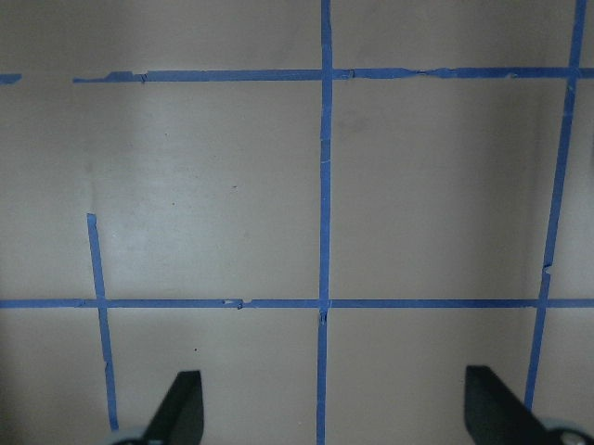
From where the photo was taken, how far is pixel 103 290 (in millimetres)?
473

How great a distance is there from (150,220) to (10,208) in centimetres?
14.9

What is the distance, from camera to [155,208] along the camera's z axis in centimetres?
45.1

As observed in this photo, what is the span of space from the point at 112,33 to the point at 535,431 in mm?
452

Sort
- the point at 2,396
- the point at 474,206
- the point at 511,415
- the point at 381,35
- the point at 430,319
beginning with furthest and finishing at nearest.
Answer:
the point at 2,396 → the point at 430,319 → the point at 474,206 → the point at 381,35 → the point at 511,415

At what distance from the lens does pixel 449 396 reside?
19.52 inches

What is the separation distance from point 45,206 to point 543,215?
519 mm

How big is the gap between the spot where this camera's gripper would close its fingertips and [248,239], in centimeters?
30.7

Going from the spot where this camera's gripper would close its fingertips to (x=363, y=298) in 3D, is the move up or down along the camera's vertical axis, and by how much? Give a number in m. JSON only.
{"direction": "down", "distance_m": 0.025}

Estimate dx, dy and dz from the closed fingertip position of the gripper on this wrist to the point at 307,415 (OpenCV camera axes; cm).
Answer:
(-0.1, 16.9, 34.5)

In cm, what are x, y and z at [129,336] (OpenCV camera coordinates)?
(-19.1, 12.8, 48.5)

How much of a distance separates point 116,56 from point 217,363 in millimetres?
342

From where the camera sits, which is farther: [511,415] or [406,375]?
[406,375]

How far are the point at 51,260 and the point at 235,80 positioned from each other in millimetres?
277

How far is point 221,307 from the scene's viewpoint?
1.561 feet

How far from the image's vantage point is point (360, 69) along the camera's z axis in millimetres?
417

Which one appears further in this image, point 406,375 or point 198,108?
point 406,375

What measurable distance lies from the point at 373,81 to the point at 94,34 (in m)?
0.27

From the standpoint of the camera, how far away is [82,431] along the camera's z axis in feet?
1.69

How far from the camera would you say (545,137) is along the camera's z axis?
1.405 feet

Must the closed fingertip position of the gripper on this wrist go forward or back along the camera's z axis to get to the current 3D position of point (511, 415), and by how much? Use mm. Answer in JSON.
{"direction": "back", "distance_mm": 47}

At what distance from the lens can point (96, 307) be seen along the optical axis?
478 mm

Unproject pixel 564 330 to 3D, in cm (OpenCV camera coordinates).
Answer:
(29.4, 11.9, 47.5)

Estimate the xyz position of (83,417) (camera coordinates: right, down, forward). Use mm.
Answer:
(-257, 232, 511)

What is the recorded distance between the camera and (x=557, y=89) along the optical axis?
1.370ft

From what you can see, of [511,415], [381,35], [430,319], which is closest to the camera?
[511,415]
